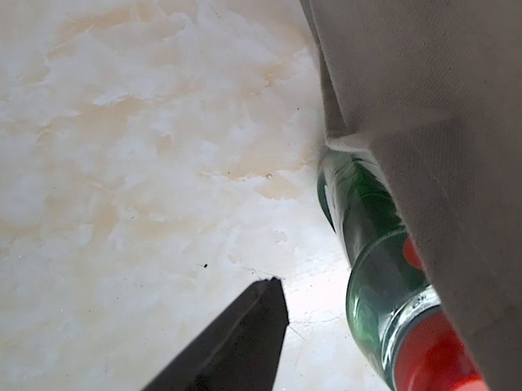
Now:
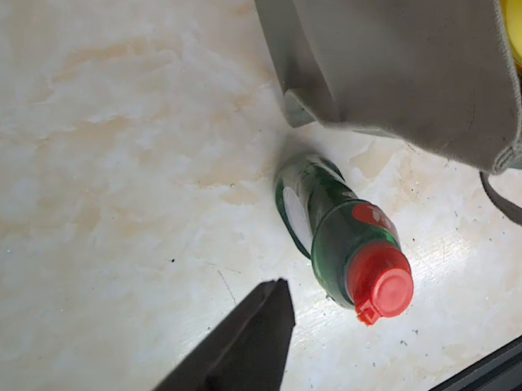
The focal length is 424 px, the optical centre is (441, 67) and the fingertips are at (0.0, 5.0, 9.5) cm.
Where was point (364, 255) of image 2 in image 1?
[422, 335]
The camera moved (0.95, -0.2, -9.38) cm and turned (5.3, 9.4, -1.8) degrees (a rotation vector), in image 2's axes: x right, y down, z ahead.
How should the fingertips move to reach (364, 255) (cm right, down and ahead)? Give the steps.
Match in image 1: (422, 335)
Lens distortion: small
Without the rotation = (422, 335) rotated by (-5.3, -9.4, 1.8) degrees = (337, 399)
Shift in y = 399 - 255 = 144 px
Pixels from centre = 399 - 67 = 332 px
Depth = (focal length * move down - pixels from centre * move ahead) / shift = (424 * (-0.2) - 332 * (-9.38)) / 144 = (-84.8 - (-3114.16)) / 144 = 3029.36 / 144 = 21.0 cm
Right of the camera: about -3.8 cm
Down from the camera: about 8.7 cm
Offset = (right, down, depth) - fingertips = (-3.8, 8.7, 21.0) - (0.0, 5.0, 9.5) = (-3.8, 3.7, 11.5) cm
Between the fingers? no
